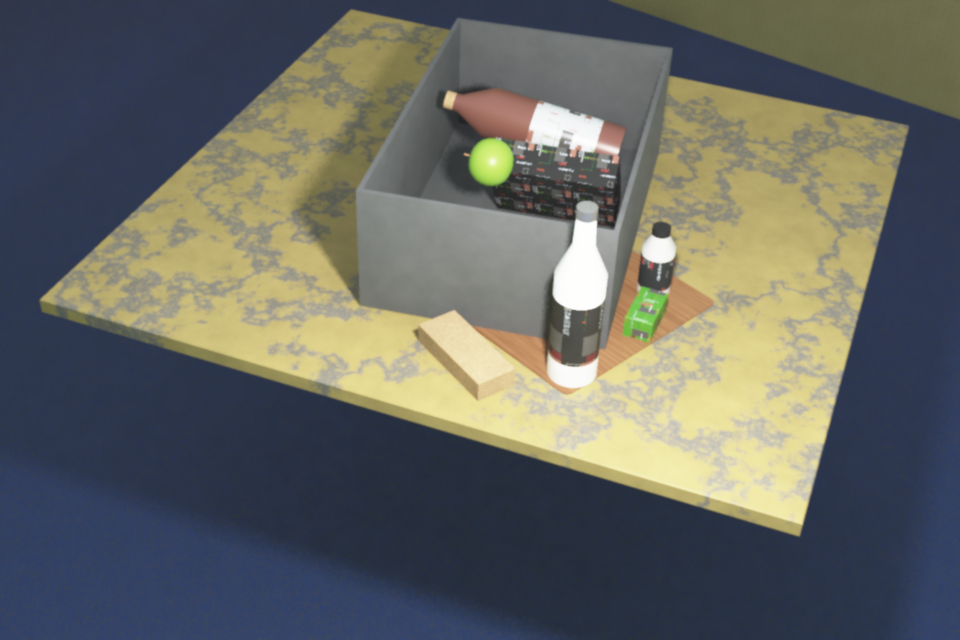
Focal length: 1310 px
1. Now determine: the bottle @ (577, 305) or the box @ (560, 182), which is farther from the camera?
the box
2. How far do you reckon the bottle @ (577, 305) is from the box @ (560, 182)?
0.36 m
3. I need the actual distance from the surface at (483, 454) to the surface at (403, 225), not the on-screen one.
1.15 m
4. What's the extra depth of the surface at (615, 547) beyond the surface at (648, 178)?
0.49 m
5. Along the viewing direction, how far away is the surface at (483, 454)?
3.03 m
6. distance from camera to the surface at (489, 3)?
4.86 m
7. What's farther from the viewpoint: the surface at (403, 225) or the surface at (527, 557)?
the surface at (527, 557)
8. How far away from the viewer does the surface at (466, 359) sit?
1.96 m
